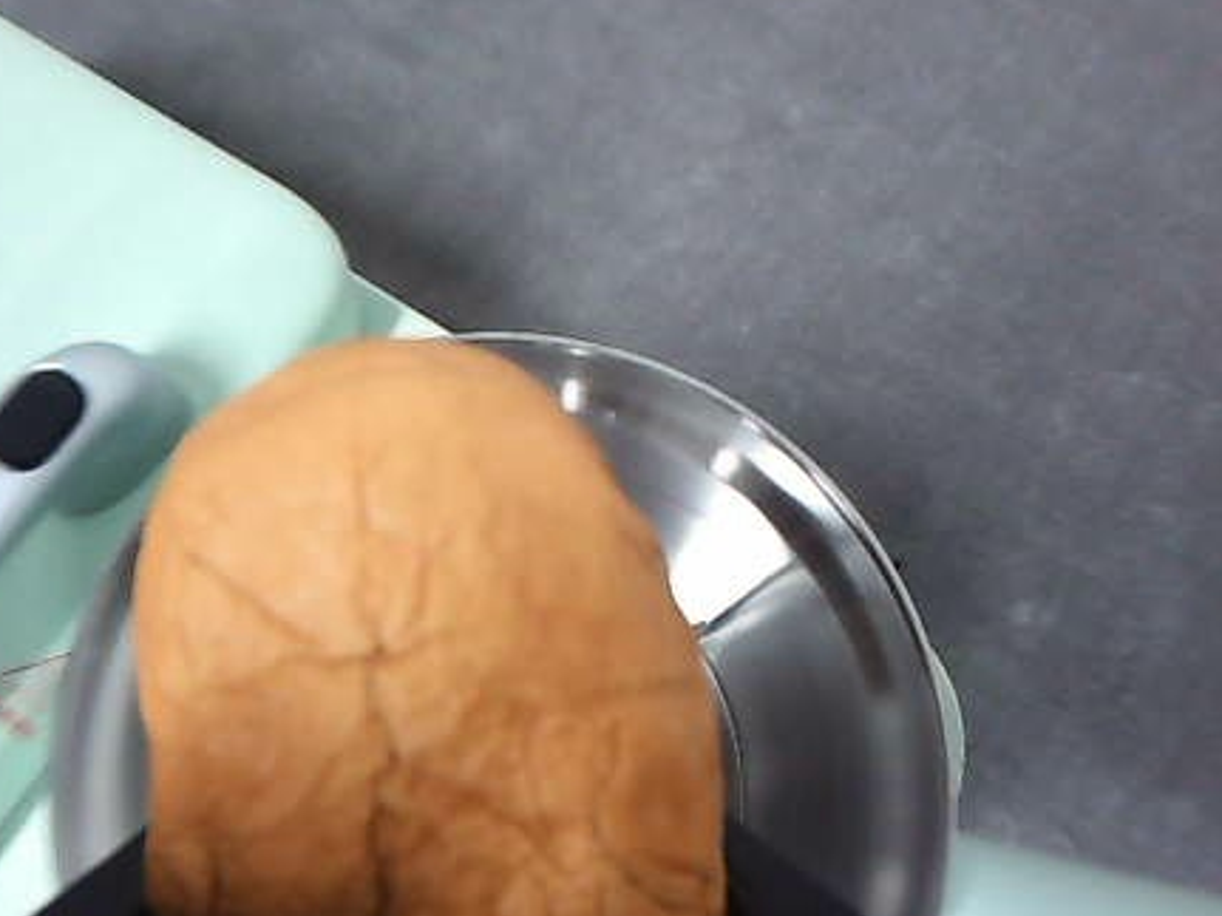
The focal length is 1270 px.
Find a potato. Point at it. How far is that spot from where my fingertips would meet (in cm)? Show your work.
Where the fingertips would meet: at (443, 855), depth ≈ 12.3 cm
Potato: at (426, 781), depth ≈ 9.6 cm
Ahead = object depth - fingertip depth = 9.6 - 12.3 = -2.7 cm
Right of the fingertips ≈ -0.1 cm
Down from the fingertips ≈ -1.2 cm
Total distance = sqrt(ahead^2 + right^2 + down^2) = sqrt((-2.7)^2 + (-0.1)^2 + (-1.2)^2) = 3.0 cm
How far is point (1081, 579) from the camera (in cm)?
37.1
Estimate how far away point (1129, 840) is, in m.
0.351
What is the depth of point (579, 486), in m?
0.108
